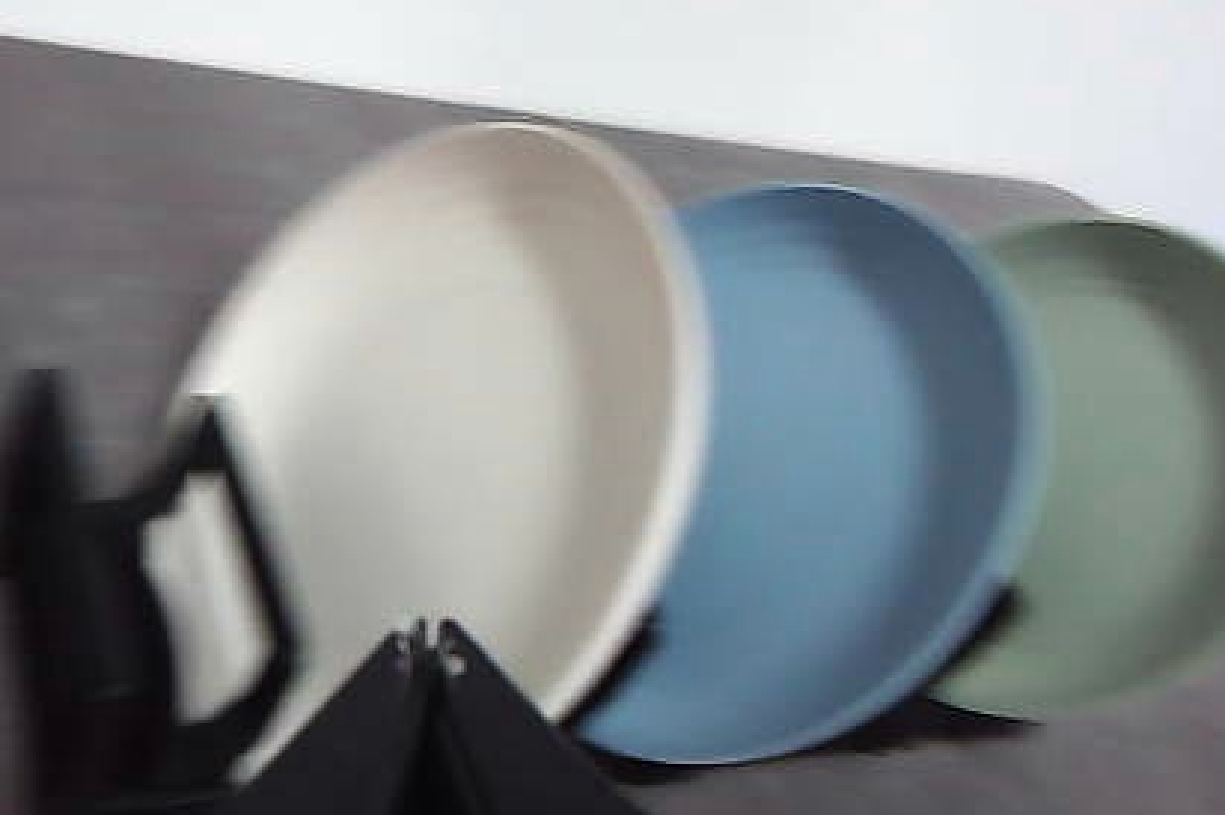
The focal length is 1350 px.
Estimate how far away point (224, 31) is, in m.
0.760
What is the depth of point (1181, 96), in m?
1.091
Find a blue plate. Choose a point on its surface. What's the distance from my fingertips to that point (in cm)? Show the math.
Where the fingertips would meet: at (426, 667), depth ≈ 13.3 cm
Blue plate: at (875, 459), depth ≈ 43.8 cm
Forward = object depth - fingertip depth = 43.8 - 13.3 = 30.5 cm
Right of the fingertips ≈ 14.5 cm
Down from the fingertips ≈ -0.6 cm
Total distance = √(forward² + right² + down²) = √(30.5² + 14.5² + (-0.6)²) = 33.8 cm
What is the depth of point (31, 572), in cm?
40.6
